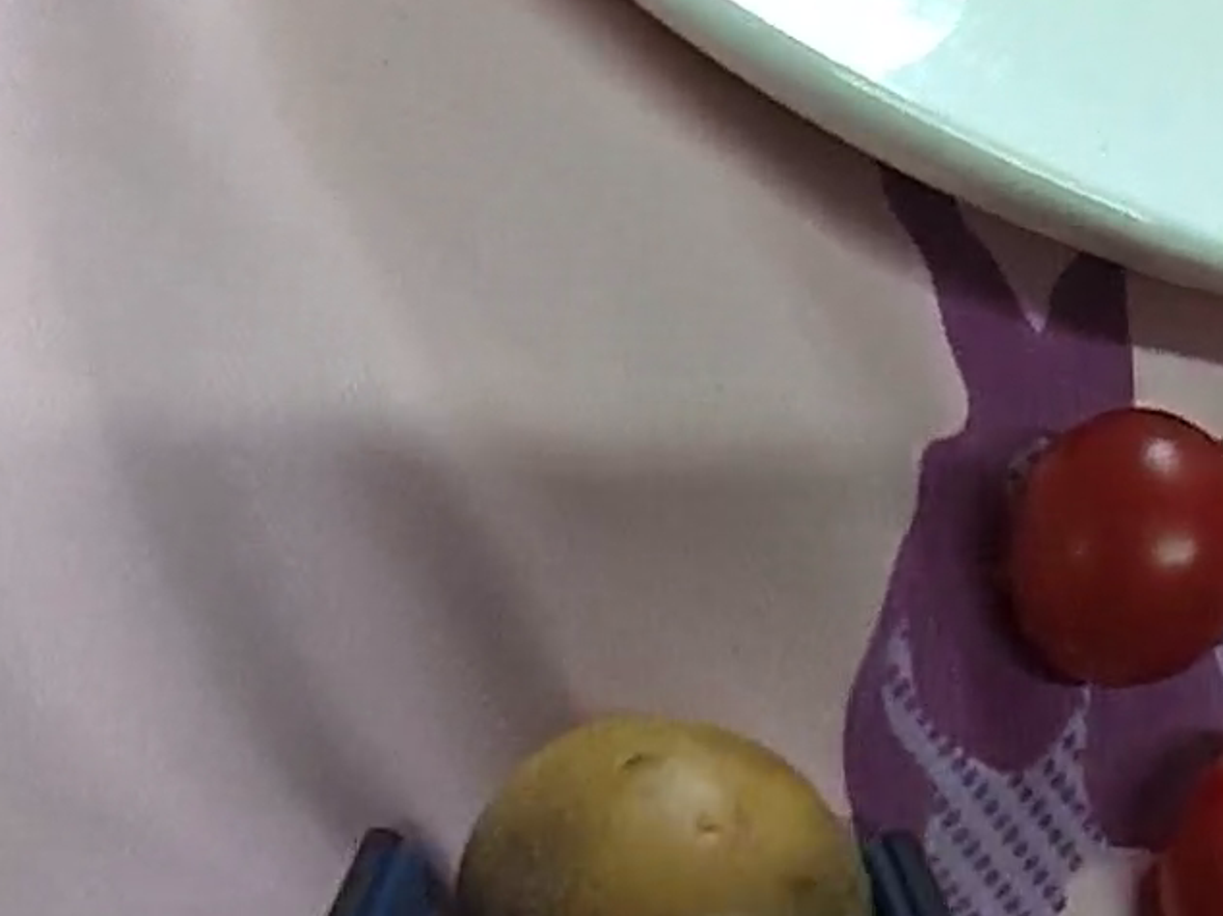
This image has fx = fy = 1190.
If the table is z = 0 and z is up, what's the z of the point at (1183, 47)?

0.0 cm.

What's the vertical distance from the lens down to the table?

12.8 cm.

